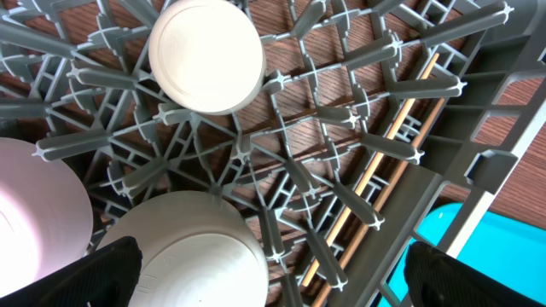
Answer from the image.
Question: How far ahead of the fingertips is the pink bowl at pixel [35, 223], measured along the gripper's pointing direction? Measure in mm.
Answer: Around 64 mm

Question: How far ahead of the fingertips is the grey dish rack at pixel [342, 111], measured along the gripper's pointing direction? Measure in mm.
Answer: Around 127 mm

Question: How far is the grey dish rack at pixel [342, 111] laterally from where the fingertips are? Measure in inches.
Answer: Right: 2 in

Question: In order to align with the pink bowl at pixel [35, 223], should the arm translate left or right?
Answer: Left

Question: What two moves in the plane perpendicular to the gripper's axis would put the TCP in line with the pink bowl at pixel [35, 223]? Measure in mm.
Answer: Left: 149 mm; down: 42 mm

